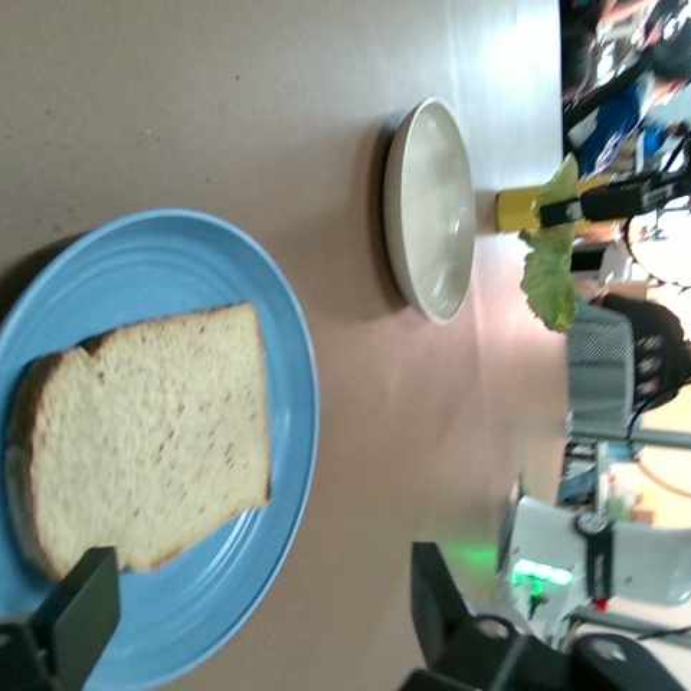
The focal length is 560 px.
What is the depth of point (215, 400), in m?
0.263
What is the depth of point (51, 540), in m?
0.194
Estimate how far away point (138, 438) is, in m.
0.225
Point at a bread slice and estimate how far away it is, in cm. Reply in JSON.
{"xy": [140, 449], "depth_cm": 22.5}
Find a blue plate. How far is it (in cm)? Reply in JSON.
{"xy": [148, 265], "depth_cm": 24.3}
